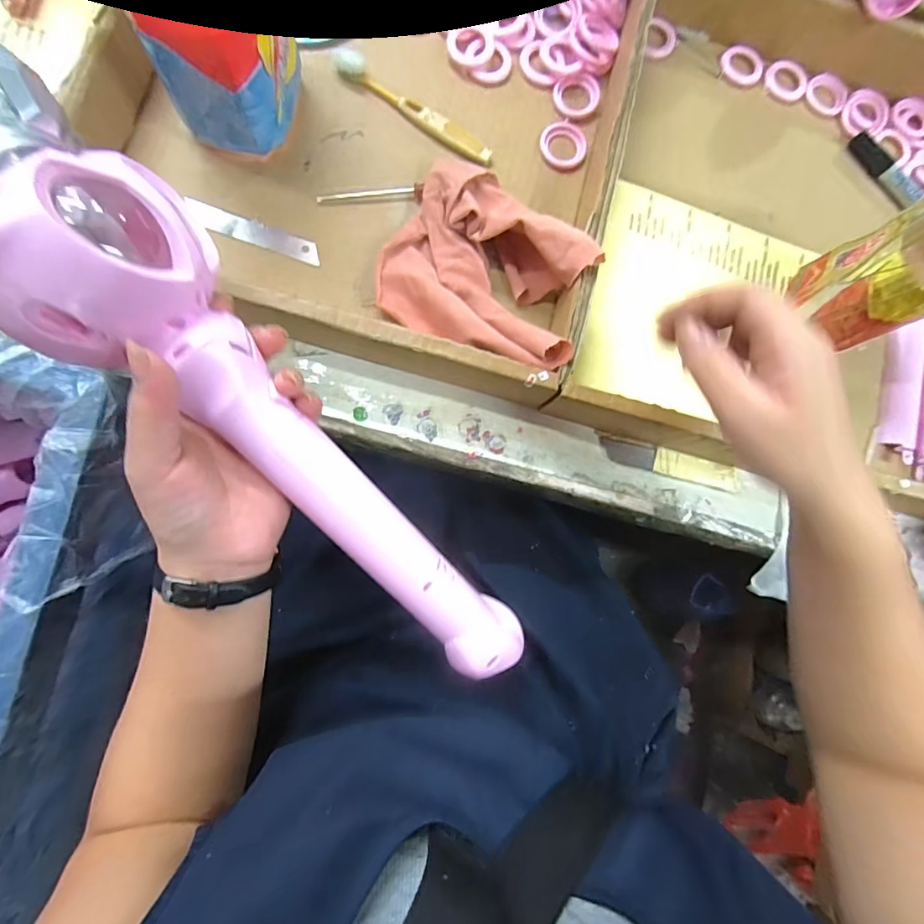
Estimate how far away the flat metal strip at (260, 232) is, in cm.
36.0
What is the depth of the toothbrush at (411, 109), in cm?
38.2
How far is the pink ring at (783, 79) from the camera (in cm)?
43.0
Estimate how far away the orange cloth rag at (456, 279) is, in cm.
35.1
